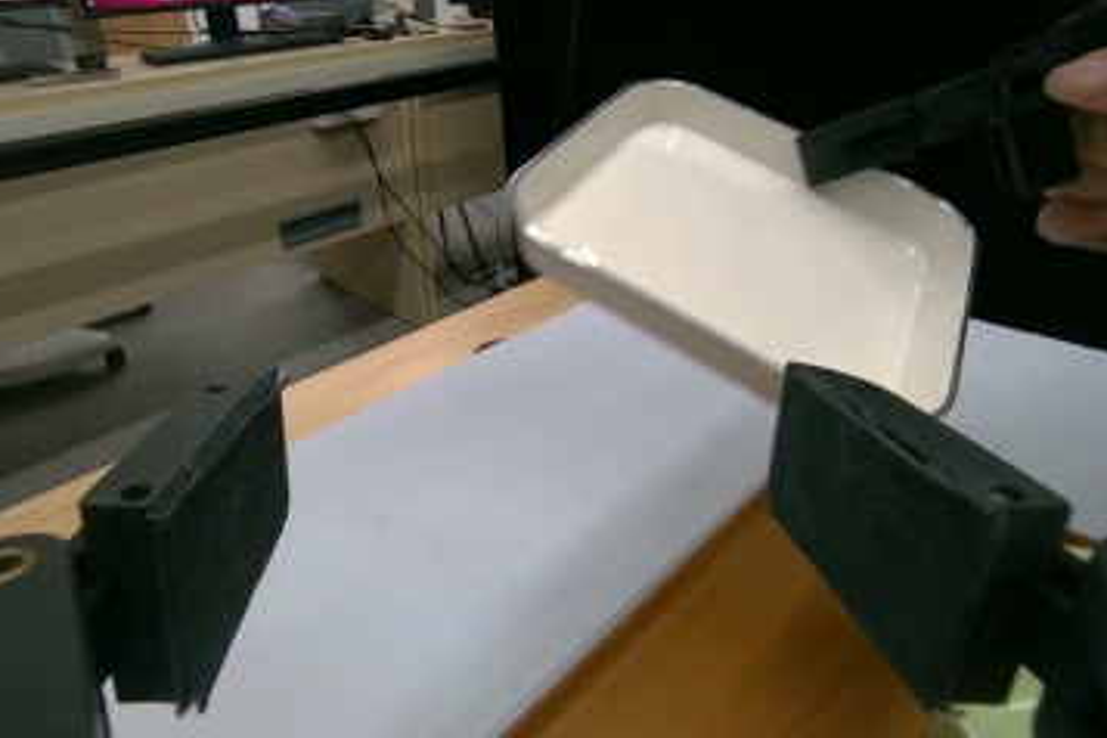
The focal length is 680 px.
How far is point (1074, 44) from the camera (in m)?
0.214
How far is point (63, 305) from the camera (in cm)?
126.3
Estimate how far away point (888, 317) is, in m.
0.254
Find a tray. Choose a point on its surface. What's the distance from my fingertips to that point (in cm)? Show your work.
Where the fingertips would meet: at (514, 409), depth ≈ 11.4 cm
Tray: at (773, 271), depth ≈ 26.2 cm
Ahead = object depth − fingertip depth = 26.2 − 11.4 = 14.8 cm
Right of the fingertips ≈ 11.4 cm
Down from the fingertips ≈ -4.4 cm
Total distance = √(ahead² + right² + down²) = √(14.8² + 11.4² + (-4.4)²) = 19.2 cm
